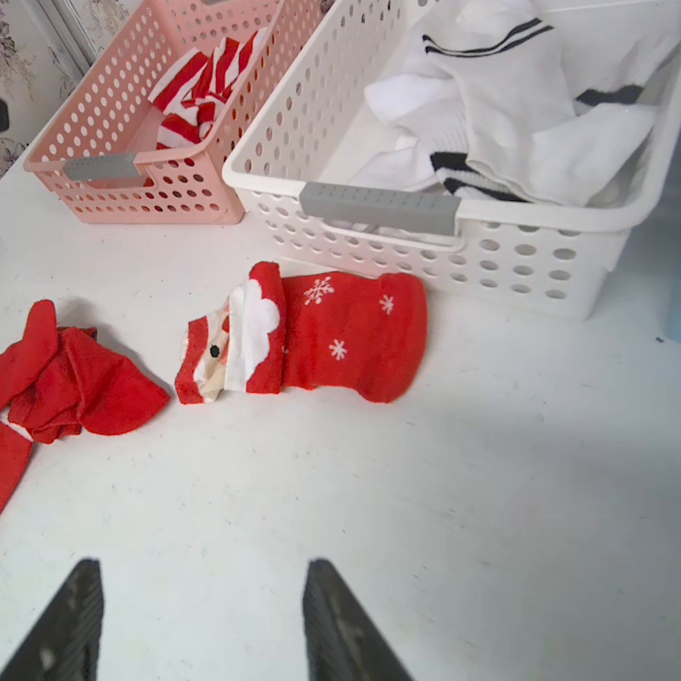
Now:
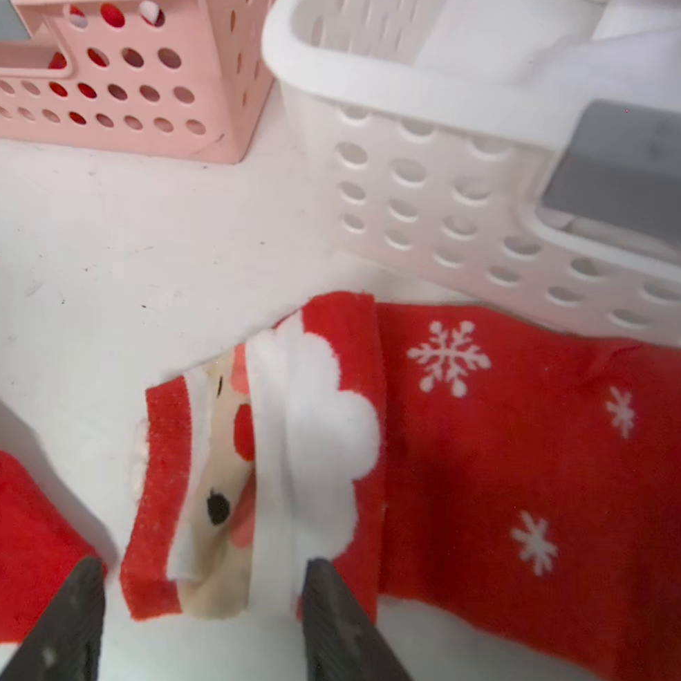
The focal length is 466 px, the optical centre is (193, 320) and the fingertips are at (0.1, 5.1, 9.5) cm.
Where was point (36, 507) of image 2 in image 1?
[138, 374]
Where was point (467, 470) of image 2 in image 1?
[316, 330]
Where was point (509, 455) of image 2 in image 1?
[333, 322]
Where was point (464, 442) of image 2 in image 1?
[317, 319]
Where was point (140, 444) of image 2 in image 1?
[184, 340]
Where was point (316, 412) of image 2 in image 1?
[253, 309]
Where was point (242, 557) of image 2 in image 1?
[223, 367]
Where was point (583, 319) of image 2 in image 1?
[380, 269]
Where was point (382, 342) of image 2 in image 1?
[283, 282]
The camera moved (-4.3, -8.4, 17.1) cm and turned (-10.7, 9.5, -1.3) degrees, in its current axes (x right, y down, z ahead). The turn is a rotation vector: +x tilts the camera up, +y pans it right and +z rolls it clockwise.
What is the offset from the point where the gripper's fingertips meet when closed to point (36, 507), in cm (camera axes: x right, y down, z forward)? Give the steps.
Same point in image 1: (138, 374)
Lens distortion: small
Without the rotation = (138, 374) rotated by (10.7, -9.5, 1.3) degrees = (57, 285)
Shift in y = 285 - 507 = -222 px
Pixels from centre = 285 - 320 = -35 px
Depth = (focal length · move down - pixels from centre · move ahead) / shift = (466 · (-8.4) - (-35) · 17.1) / (-222) = (-3914.4 - (-598.5)) / (-222) = -3315.9 / (-222) = 14.9 cm
Right of the camera ≈ -5.1 cm
Down from the camera ≈ 5.6 cm
From the fingertips = (right, down, depth) - fingertips = (-5.1, 5.6, 14.9) - (0.1, 5.1, 9.5) = (-5.2, 0.5, 5.4) cm
Is that point where the fingertips would close? no
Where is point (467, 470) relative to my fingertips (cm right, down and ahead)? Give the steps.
Same point in image 1: (316, 330)
Lens distortion: small
Without the rotation = (316, 330) rotated by (10.7, -9.5, 1.3) degrees = (238, 245)
Shift in x = 238 - 467 = -229 px
Pixels from centre = 238 - 193 = 45 px
Depth = (focal length · move right - pixels from centre · move ahead) / shift = (466 · (-4.3) - 45 · 17.1) / (-229) = (-2003.8 - 769.5) / (-229) = -2773.3 / (-229) = 12.1 cm
Right of the camera ≈ 7.1 cm
Down from the camera ≈ 3.6 cm
From the fingertips = (right, down, depth) - fingertips = (7.1, 3.6, 12.1) - (0.1, 5.1, 9.5) = (7.0, -1.5, 2.6) cm
Is that point where the fingertips would close? no
